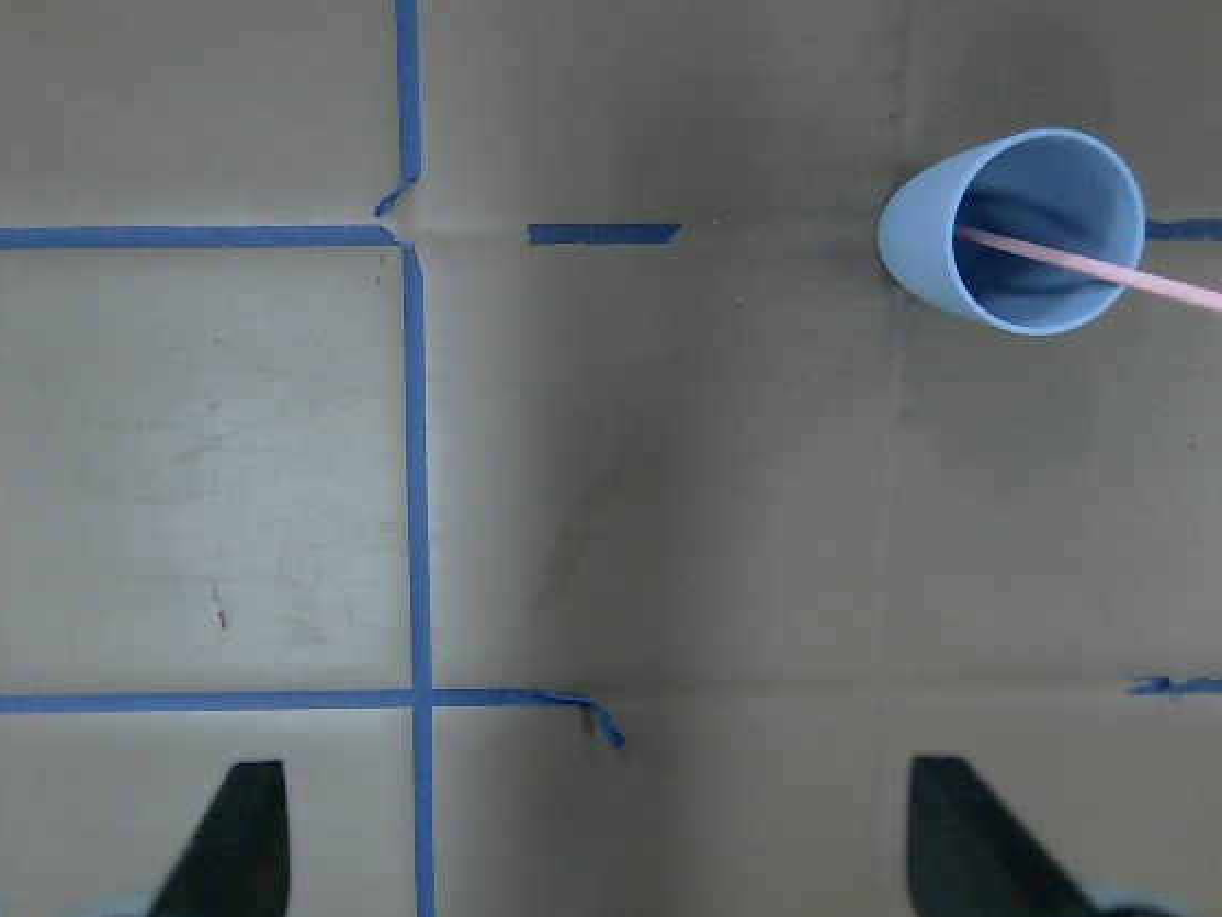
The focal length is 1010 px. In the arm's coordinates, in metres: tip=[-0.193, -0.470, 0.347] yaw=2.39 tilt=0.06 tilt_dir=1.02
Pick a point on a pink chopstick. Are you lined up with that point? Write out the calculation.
Pink chopstick: at (1166, 288)
Spot straight below the gripper: (541, 400)
Offset right in the image ~ 0.233 m
Offset up in the image ~ 0.060 m
Image right, in the arm's axes = (cos(yaw), sin(yaw)) = (cos(2.39), sin(2.39)) = (-0.731, 0.683)
Image up, in the arm's axes = (-sin(yaw), cos(yaw)) = (-0.683, -0.731)
Move = offset right * image right + offset up * image up = 0.233 * (-0.731, 0.683) + 0.060 * (-0.683, -0.731) = (-0.211, 0.115) m
New position = tip + move = (-0.193, -0.470) + (-0.211, 0.115) = (-0.404, -0.355) m
Distance to move = sqrt((-0.211)**2 + 0.115**2) = 0.240 m
Lined up (within 0.02 m)? 0.240 >= 0.02, so no
